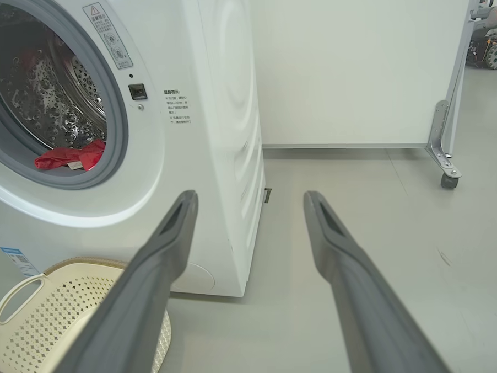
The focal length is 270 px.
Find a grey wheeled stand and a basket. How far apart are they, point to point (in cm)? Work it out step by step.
Grey wheeled stand: at (452, 173), depth ≈ 77.1 cm
Basket: at (23, 344), depth ≈ 47.2 cm
Difference in the image plane ≈ 107.8 cm
Depth difference = 77.1 − 47.2 = 29.9 cm
Straight-line distance = √(difference in the image plane² + depth difference²) = √(107.8² + 29.9²) = 111.9 cm
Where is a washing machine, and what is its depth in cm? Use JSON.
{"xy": [43, 63], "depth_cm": 66.9}
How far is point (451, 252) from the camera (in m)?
0.61
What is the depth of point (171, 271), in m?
0.08
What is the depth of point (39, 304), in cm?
51.2
